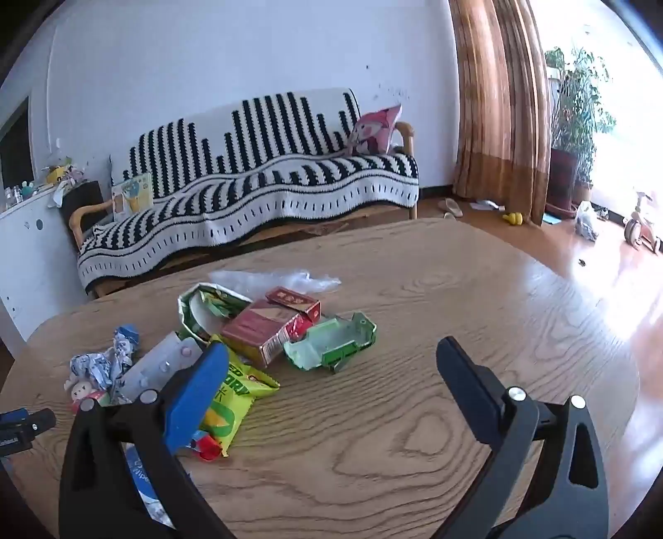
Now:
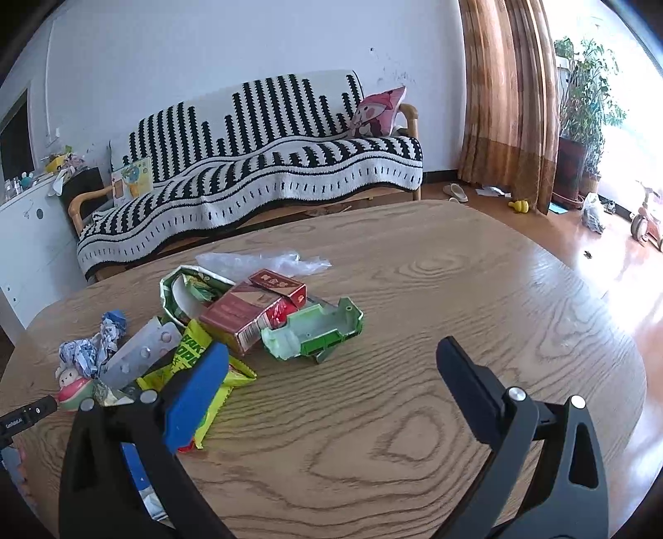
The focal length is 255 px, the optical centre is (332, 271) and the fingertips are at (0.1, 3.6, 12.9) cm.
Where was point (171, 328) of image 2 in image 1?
[191, 343]
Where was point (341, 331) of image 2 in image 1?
[358, 342]
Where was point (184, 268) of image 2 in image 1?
[202, 286]
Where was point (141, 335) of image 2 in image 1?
[159, 349]
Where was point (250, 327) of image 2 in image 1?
[272, 341]
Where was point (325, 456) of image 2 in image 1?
[347, 456]
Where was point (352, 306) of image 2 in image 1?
[366, 320]
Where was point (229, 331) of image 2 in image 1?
[253, 345]
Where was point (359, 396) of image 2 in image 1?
[375, 401]
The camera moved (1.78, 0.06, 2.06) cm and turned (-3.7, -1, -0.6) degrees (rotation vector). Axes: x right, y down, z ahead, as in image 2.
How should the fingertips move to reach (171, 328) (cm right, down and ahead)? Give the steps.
Match in image 1: (191, 343)
Lens distortion: too large to triangulate
Depth ≈ 20.5 cm
Right of the camera ≈ -15.5 cm
Down from the camera ≈ 5.5 cm
Offset = (right, down, depth) - fingertips = (-15.5, 5.5, 20.5) - (0.1, 3.6, 12.9) = (-15.6, 1.9, 7.6) cm
Between the fingers? no
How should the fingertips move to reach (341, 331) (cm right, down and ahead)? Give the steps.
Match in image 1: (358, 342)
Lens distortion: small
Corrected for the turn = (358, 342) rotated by (3.7, 1, 0.6) degrees = (361, 325)
Parallax in x = 361 - 341 = 20 px
Pixels from centre = 361 - 332 = 29 px
Depth = (focal length * move right - pixels from centre * move ahead) / parallax = (255 * 1.78 - 29 * 2.06) / 20 = (453.9 - 59.74) / 20 = 394.16 / 20 = 19.7 cm
Right of the camera = (x - centre x) * depth / focal length = (341 - 332) * 19.7 / 255 = 0.7 cm
Down from the camera = (y - centre y) * depth / focal length = (331 - 271) * 19.7 / 255 = 4.6 cm
Offset = (right, down, depth) - fingertips = (0.7, 4.6, 19.7) - (0.1, 3.6, 12.9) = (0.6, 1.0, 6.8) cm
Between the fingers? no
